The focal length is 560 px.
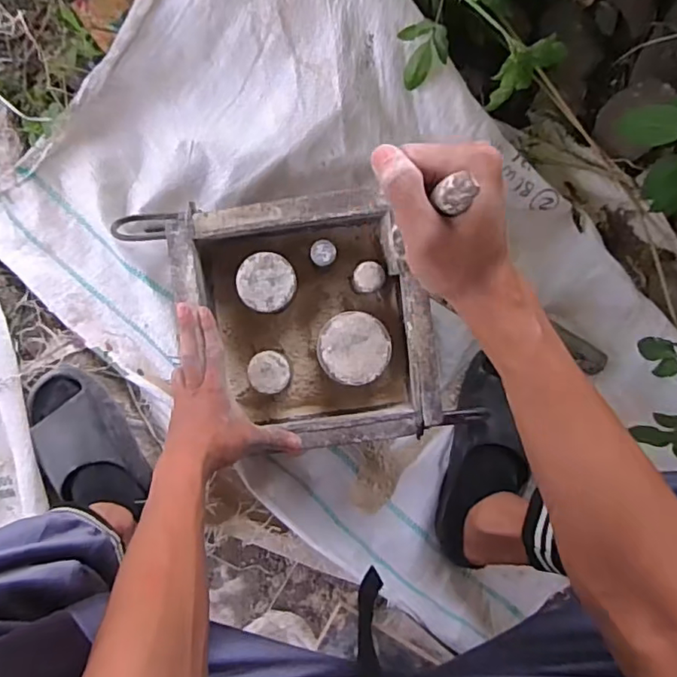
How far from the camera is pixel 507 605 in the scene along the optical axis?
0.677 m

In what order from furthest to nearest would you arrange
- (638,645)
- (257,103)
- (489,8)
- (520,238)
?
(520,238), (257,103), (489,8), (638,645)

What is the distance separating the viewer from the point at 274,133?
1.927 ft

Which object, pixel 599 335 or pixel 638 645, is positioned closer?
pixel 638 645

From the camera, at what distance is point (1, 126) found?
62.3cm

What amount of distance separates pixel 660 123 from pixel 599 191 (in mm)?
179

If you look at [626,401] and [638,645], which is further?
[626,401]

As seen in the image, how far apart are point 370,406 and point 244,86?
14.28 inches

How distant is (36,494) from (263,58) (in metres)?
0.534

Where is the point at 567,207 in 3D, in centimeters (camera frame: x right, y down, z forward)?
(26.2, -15.0, 64.4)

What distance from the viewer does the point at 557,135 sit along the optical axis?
664 mm

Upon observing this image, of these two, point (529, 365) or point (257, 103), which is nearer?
point (529, 365)

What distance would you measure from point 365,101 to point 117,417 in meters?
0.443

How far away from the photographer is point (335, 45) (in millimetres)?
547

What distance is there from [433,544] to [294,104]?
52.1 centimetres

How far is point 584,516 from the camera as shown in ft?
1.043

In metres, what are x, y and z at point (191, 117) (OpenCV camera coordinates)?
(-0.159, -0.239, 0.608)

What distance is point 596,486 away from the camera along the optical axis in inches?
12.38

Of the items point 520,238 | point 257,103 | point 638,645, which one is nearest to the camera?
point 638,645

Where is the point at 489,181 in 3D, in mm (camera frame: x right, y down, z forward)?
(76, -79, 285)

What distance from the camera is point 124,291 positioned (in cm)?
64.5

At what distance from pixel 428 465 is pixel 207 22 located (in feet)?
1.750

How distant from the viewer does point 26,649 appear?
264mm
